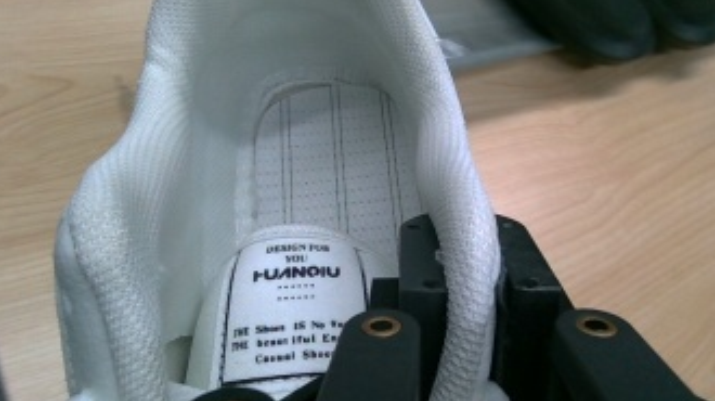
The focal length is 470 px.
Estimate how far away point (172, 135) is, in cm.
10.1
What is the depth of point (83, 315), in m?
0.082
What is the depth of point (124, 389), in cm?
8.1
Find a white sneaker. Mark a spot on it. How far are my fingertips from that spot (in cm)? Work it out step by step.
Where the fingertips would meet: pixel (453, 255), depth ≈ 11.2 cm
White sneaker: pixel (291, 144), depth ≈ 17.3 cm
Ahead = object depth − fingertip depth = 17.3 − 11.2 = 6.1 cm
Right of the fingertips ≈ -5.4 cm
Down from the fingertips ≈ -4.0 cm
Total distance = √(ahead² + right² + down²) = √(6.1² + (-5.4)² + (-4.0)²) = 9.1 cm
